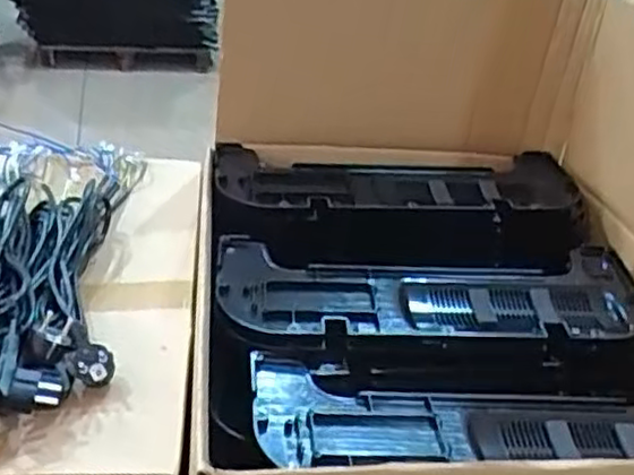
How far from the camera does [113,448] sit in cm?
60.8

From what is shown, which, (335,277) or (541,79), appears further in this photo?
(541,79)

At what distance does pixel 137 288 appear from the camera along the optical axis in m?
0.795

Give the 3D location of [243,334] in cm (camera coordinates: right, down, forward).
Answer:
(-7.5, 10.0, 76.6)

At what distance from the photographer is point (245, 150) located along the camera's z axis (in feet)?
3.334

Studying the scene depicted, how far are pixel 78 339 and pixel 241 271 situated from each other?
0.224 meters

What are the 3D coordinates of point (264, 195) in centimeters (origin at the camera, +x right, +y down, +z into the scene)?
(-6.6, -5.3, 92.7)

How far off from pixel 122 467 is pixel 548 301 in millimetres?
496

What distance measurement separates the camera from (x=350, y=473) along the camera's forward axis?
1.923 ft

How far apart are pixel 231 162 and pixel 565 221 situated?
17.06 inches

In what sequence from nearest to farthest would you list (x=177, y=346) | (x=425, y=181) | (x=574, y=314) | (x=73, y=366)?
(x=73, y=366), (x=177, y=346), (x=574, y=314), (x=425, y=181)

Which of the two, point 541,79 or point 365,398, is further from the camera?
point 541,79

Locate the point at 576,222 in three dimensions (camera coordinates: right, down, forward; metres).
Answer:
(0.323, -0.019, 0.938)

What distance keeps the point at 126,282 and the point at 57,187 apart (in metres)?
0.233

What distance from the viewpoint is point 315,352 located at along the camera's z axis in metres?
0.764

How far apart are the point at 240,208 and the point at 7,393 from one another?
1.279 feet

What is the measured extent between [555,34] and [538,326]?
0.394 metres

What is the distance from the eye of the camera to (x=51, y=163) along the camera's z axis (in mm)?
979

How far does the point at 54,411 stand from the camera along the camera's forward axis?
637 mm

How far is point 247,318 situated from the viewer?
0.798 meters

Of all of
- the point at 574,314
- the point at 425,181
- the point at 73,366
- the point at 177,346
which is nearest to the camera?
the point at 73,366

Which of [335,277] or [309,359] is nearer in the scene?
[309,359]

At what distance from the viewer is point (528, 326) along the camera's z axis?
81.1cm
